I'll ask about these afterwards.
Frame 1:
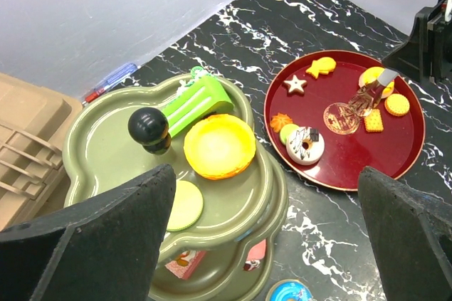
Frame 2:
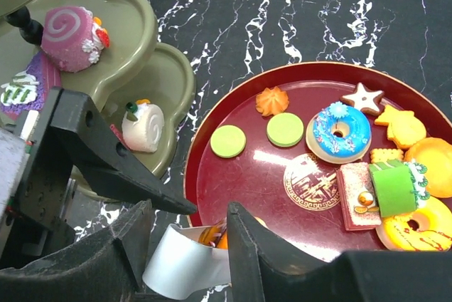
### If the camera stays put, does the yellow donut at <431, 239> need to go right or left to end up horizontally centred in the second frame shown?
Left.

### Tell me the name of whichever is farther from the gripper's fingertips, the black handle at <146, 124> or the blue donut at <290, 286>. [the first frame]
The blue donut.

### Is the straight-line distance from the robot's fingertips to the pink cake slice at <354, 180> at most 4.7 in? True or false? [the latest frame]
False.

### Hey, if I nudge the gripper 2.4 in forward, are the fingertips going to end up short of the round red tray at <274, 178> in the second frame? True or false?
True.

